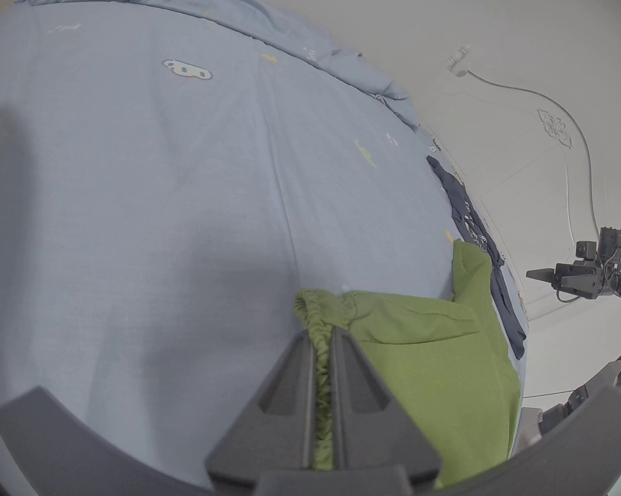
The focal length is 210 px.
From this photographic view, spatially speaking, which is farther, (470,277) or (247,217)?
(470,277)

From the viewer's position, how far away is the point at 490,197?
70.8 cm

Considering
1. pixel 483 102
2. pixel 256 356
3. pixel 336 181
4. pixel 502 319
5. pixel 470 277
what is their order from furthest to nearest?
1. pixel 483 102
2. pixel 502 319
3. pixel 470 277
4. pixel 336 181
5. pixel 256 356

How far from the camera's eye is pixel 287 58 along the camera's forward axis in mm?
308

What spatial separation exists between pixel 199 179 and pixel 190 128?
4.8 centimetres

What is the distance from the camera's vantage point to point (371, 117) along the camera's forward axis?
1.290 ft

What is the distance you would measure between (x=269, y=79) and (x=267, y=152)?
0.160 m

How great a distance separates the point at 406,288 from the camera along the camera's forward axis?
0.176 metres

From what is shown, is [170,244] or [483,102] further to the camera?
[483,102]

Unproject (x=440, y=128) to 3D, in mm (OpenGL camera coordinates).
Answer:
(716, 650, -882)

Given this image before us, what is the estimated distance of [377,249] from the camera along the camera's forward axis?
0.177 m

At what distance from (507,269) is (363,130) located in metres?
0.829

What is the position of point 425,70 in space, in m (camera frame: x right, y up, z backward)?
(0.726, 1.117, -0.893)

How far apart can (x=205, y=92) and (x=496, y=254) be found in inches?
31.82

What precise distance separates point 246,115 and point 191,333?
17.4cm

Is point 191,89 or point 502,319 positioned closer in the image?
point 191,89

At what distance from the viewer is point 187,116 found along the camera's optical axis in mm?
121

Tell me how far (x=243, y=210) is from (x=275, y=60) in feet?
1.096

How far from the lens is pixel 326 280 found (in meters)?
0.130

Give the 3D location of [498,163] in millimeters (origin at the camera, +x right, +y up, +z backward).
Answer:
(856, 369, -657)

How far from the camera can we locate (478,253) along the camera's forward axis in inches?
10.02

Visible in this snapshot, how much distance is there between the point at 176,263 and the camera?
0.282 feet

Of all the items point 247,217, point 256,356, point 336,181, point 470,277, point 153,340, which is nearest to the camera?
point 153,340
